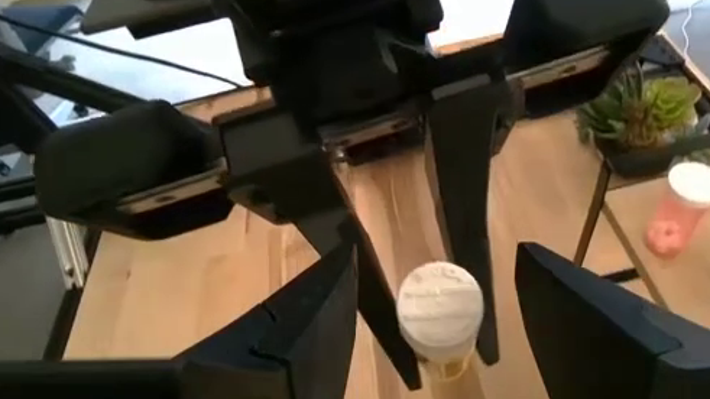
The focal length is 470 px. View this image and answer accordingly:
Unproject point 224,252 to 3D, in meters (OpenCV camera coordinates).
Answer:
(-0.142, 0.058, 0.535)

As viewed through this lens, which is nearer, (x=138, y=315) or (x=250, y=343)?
(x=250, y=343)

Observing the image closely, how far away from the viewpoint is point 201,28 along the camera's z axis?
0.844 m

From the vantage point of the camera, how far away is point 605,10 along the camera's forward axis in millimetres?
133

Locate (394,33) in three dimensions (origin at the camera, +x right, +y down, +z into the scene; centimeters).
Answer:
(1.2, -5.1, 14.1)

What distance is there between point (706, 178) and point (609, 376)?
0.222 metres

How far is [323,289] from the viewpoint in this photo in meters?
0.081

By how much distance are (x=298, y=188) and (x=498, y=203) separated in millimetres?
387

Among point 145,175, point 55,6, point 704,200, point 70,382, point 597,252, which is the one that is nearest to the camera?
point 70,382

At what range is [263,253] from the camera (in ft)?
1.716

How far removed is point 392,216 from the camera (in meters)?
0.513

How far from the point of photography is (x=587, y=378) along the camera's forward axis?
72 millimetres

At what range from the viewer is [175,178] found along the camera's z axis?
5.36 inches

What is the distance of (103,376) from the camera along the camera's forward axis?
37mm

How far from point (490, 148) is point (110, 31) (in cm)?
92.9

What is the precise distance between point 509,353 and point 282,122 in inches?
13.45

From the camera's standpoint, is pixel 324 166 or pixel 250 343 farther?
pixel 324 166

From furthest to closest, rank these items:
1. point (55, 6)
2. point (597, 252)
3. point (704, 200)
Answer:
point (55, 6)
point (597, 252)
point (704, 200)

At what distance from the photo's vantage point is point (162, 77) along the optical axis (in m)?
0.762

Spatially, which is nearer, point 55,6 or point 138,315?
point 138,315

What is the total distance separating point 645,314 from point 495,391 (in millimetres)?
356

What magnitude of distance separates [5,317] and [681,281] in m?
0.643

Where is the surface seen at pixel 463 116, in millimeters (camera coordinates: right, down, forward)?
(33, -25, 138)
